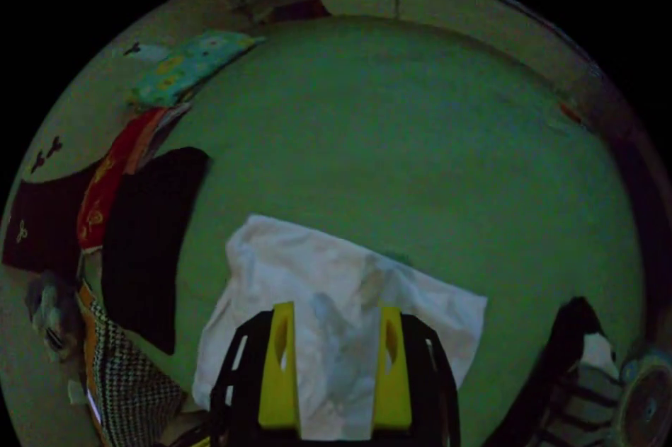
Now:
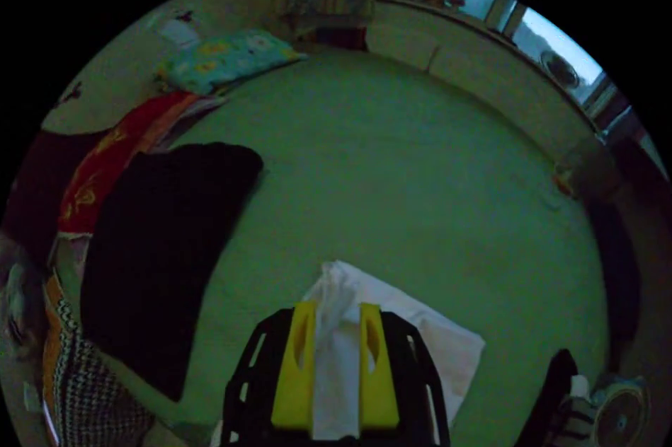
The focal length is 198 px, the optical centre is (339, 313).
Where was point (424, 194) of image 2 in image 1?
[420, 193]
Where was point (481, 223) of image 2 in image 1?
[500, 227]
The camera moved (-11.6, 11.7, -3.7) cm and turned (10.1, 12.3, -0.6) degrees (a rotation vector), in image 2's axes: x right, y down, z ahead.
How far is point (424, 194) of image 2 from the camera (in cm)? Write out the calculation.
Same point in image 1: (420, 193)
Lens distortion: too large to triangulate
Depth ≈ 36.3 cm
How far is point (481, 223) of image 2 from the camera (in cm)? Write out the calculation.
Same point in image 1: (500, 227)
Lens distortion: too large to triangulate
Depth ≈ 36.2 cm
